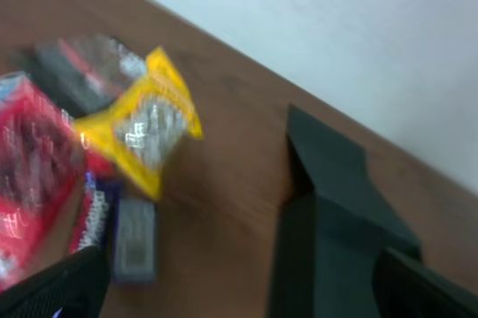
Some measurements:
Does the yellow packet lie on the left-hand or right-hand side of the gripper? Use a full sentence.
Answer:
The lateral correction needed for the yellow packet is to the left.
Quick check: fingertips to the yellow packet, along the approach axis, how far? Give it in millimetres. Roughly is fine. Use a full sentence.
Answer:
Along where the gripper points, the separation between its tips and the yellow packet is 221 mm.
